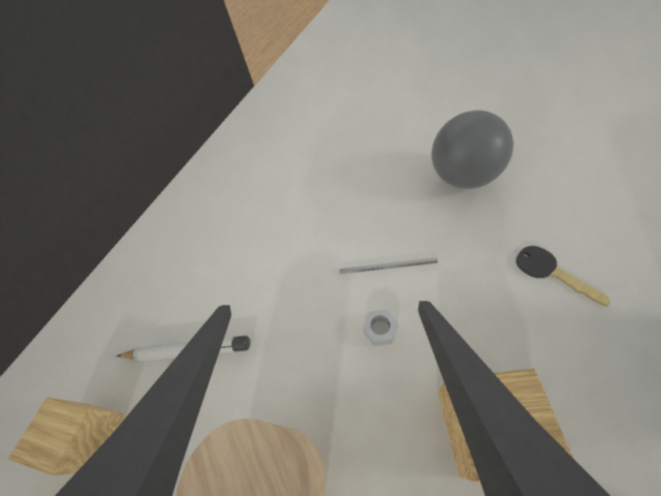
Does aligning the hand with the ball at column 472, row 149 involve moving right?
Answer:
Yes
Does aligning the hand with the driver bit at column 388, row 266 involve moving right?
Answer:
Yes
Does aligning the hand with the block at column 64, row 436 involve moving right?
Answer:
No
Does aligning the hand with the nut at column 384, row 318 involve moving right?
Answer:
Yes
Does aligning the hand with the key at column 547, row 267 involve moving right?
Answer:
Yes
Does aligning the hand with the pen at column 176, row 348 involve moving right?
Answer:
No
